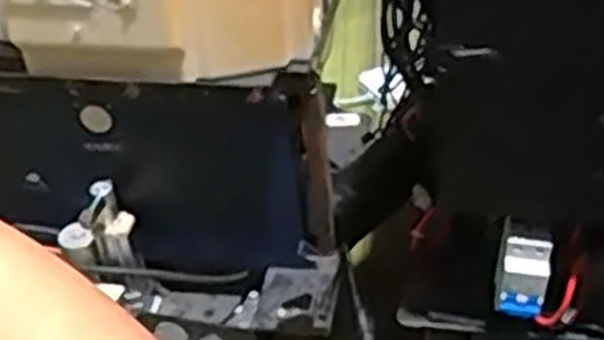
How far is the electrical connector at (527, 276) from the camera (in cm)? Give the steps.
Edge pixels: (530, 233), (514, 317)
Physical size ≈ 6.9 cm
Size in pixels = sqrt((530 - 514)^2 + (317 - 233)^2) = 86 px
Focal length ≈ 920 px
Distance = focal length * physical size / size in pixels = 920 * 6.9 / 86 = 73.8 cm
